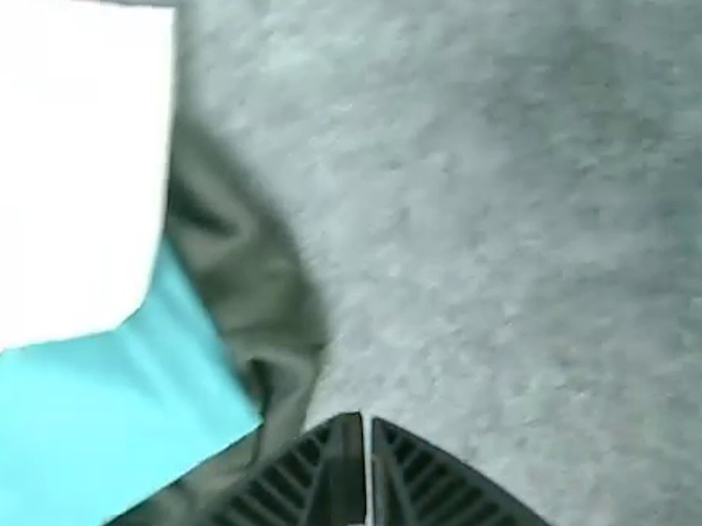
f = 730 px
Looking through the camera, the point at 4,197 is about 0.209 meters away.
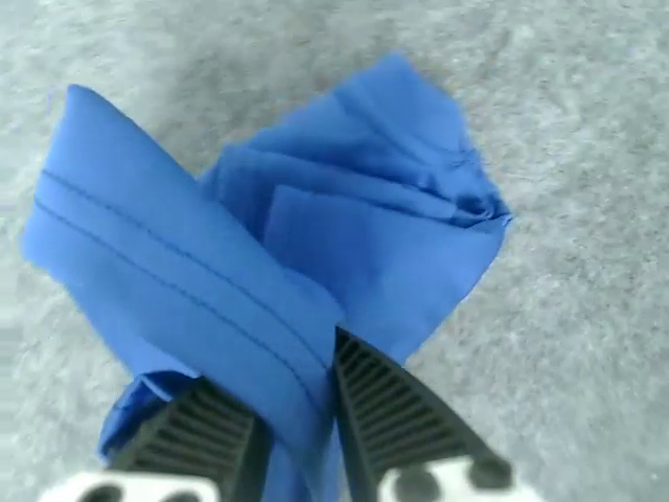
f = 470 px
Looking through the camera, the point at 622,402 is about 0.220 meters away.
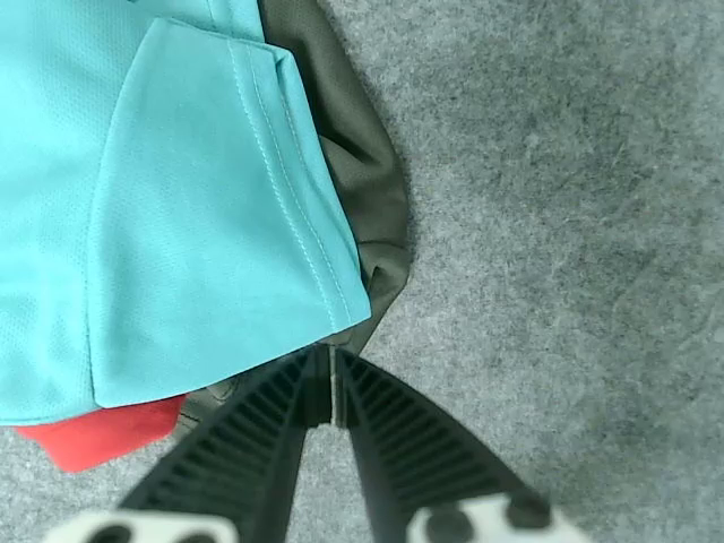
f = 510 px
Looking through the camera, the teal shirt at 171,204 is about 0.168 meters away.
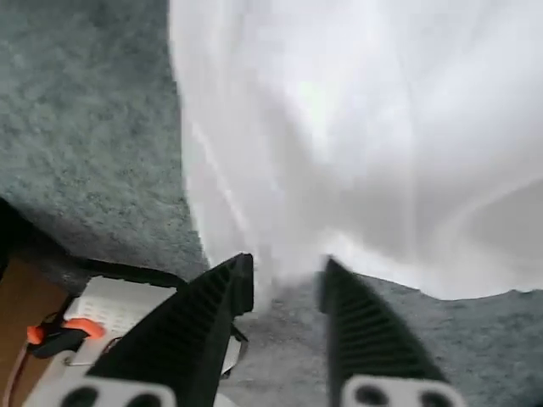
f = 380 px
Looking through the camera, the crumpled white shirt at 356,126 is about 0.122 meters away.
